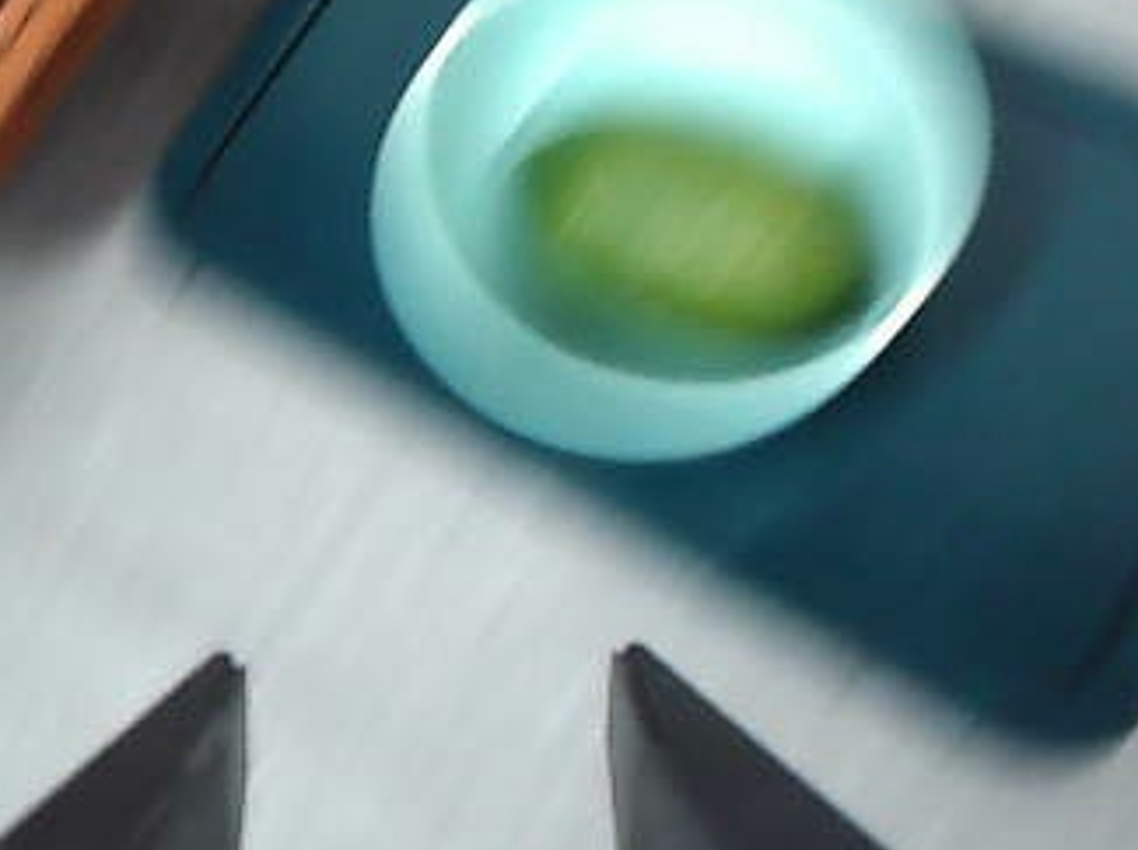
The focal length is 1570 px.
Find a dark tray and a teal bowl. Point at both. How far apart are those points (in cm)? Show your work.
Dark tray: at (1017, 505), depth ~ 35.3 cm
Teal bowl: at (709, 12), depth ~ 36.2 cm
Offset in the image plane ~ 13.1 cm
Depth offset = 36.2 - 35.3 = 0.9 cm
Total distance = sqrt(offset in the image plane**2 + depth offset**2) = sqrt(13.1**2 + 0.9**2) = 13.1 cm
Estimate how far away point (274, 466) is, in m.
0.390
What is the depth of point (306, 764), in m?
0.365
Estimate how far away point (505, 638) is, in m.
0.366
